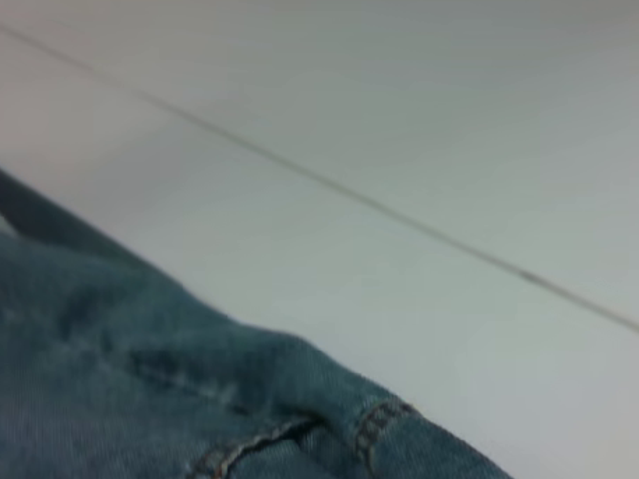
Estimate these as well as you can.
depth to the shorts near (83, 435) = 0.313 meters.
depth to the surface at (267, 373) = 0.325 meters.
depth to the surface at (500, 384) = 0.367 meters.
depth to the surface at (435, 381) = 0.369 meters.
